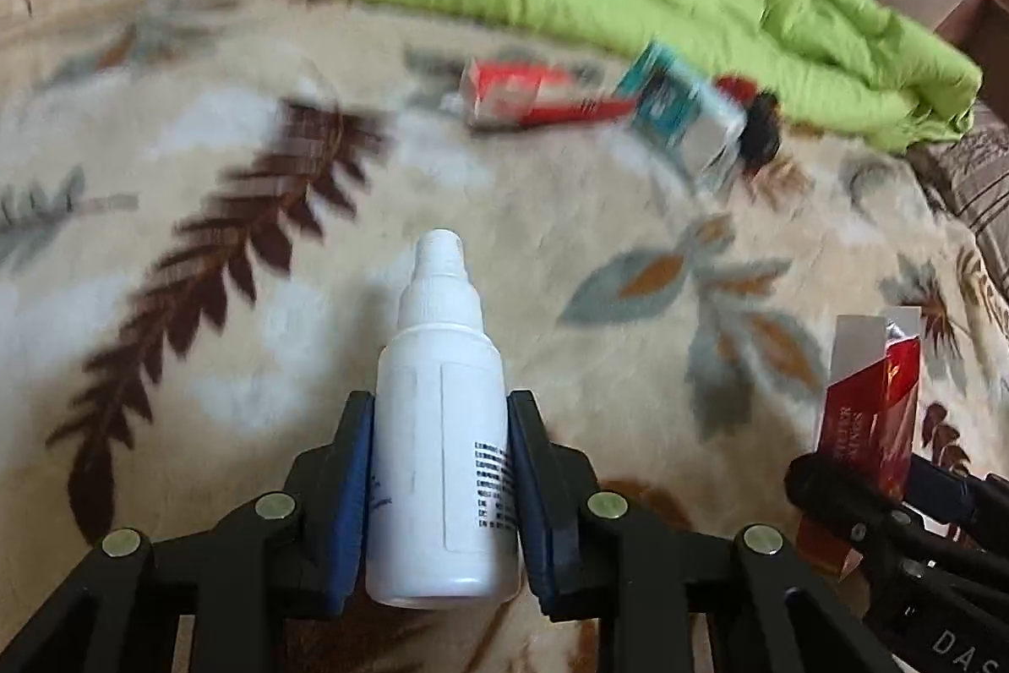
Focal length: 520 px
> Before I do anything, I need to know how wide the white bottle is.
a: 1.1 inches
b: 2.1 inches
a
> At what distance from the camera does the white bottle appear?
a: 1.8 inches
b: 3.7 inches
b
